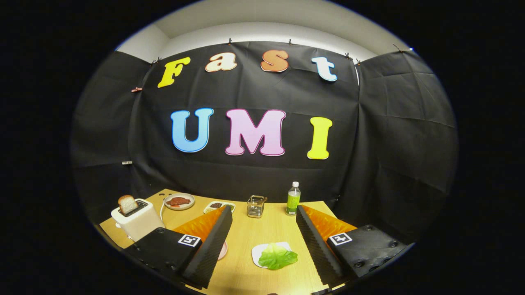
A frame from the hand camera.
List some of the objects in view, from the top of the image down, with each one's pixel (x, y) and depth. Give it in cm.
1. green plastic bottle: [294, 193], 59.7 cm
2. brown meat: [177, 200], 63.9 cm
3. metal wire basket: [255, 204], 59.5 cm

